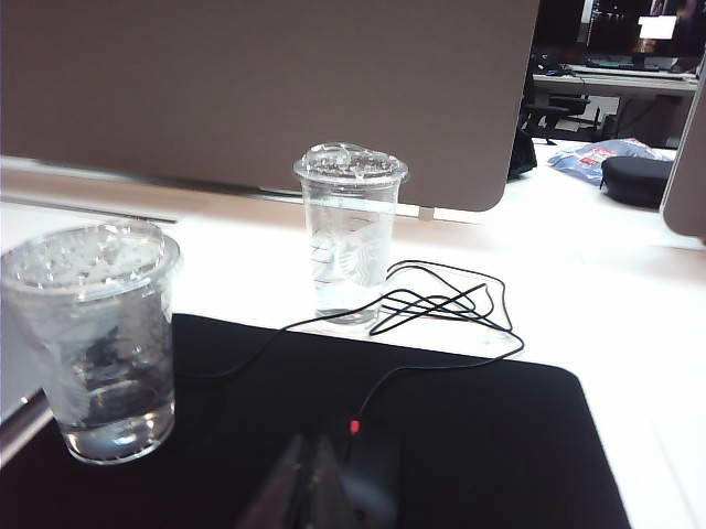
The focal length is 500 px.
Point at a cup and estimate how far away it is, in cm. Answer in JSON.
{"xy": [94, 341], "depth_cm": 25.9}
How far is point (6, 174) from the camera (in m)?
0.825
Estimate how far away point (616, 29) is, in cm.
319.4
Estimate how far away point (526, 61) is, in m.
0.595
